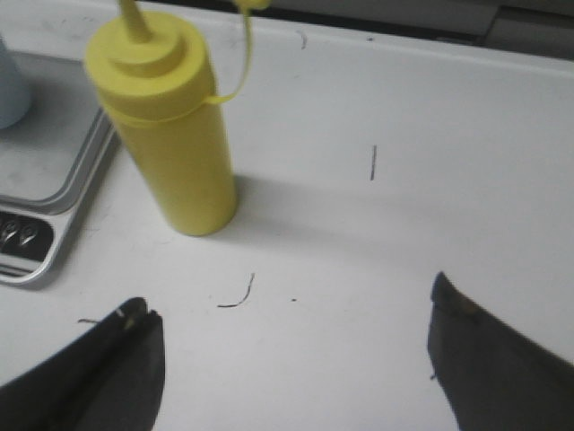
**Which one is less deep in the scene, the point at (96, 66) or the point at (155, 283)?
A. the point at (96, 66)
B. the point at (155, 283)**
A. the point at (96, 66)

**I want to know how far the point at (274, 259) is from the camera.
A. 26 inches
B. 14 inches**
B. 14 inches

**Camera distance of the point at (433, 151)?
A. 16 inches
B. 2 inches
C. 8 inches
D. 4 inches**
A. 16 inches

